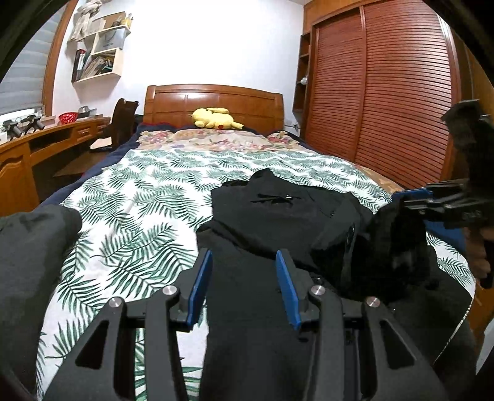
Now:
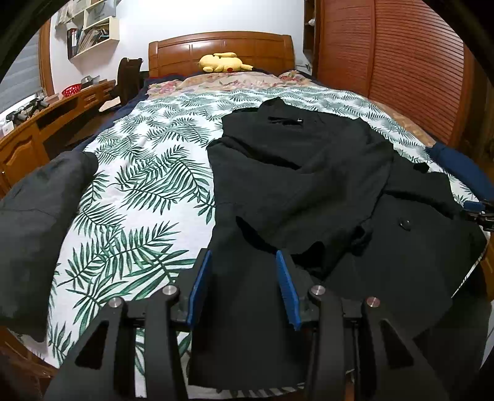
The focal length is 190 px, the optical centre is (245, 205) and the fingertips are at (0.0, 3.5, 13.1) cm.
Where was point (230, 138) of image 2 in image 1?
[219, 223]
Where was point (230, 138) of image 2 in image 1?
[219, 224]
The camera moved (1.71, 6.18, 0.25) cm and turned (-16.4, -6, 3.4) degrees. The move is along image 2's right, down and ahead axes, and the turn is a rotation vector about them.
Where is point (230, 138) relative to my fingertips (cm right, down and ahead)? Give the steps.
Same point in image 1: (219, 223)
Lens distortion: too large to triangulate
Estimated depth ≈ 34.0 cm
Right of the camera ≈ -2.8 cm
Down from the camera ≈ -12.7 cm
Offset = (right, down, depth) - fingertips = (-2.8, -12.7, 34.0) - (0.0, 3.5, 13.1) = (-2.8, -16.2, 20.9) cm
Between the fingers? no
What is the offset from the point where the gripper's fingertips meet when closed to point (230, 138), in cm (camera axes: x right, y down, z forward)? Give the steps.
Same point in image 1: (219, 224)
Lens distortion: too large to triangulate
Estimated depth ≈ 33.8 cm
Right of the camera ≈ -2.8 cm
Down from the camera ≈ -12.5 cm
Offset = (right, down, depth) - fingertips = (-2.8, -12.5, 33.8) - (0.0, 3.5, 13.1) = (-2.8, -16.0, 20.7) cm
Between the fingers? no
